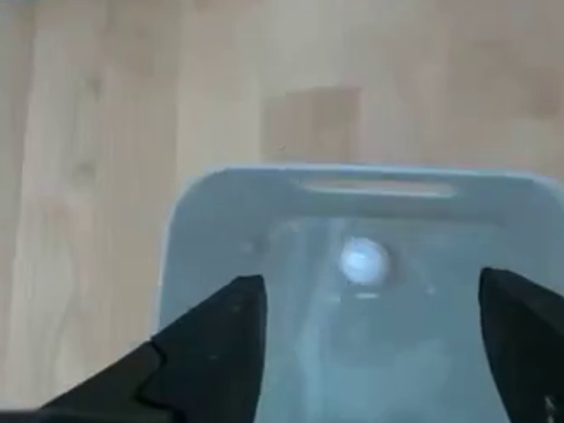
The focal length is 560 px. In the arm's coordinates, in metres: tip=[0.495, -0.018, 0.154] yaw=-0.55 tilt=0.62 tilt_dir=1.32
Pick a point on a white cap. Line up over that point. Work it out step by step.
White cap: at (361, 262)
Going straight down, the gripper lands at: (408, 306)
Offset right in the image: about -0.018 m
Offset up in the image: about 0.017 m
Image right, in the arm's axes = (cos(yaw), sin(yaw)) = (cos(-0.55), sin(-0.55)) = (0.853, -0.523)
Image up, in the arm's axes = (-sin(yaw), cos(yaw)) = (0.523, 0.853)
Move = offset right * image right + offset up * image up = -0.018 * (0.853, -0.523) + 0.017 * (0.523, 0.853) = (-0.006, 0.024) m
Target = tip + move = (0.495, -0.018) + (-0.006, 0.024) = (0.489, 0.006) m
Length of the move = sqrt((-0.006)^2 + 0.024^2) = 0.025 m
Lined up to begin with (within 0.02 m)? 0.025 >= 0.02, so no
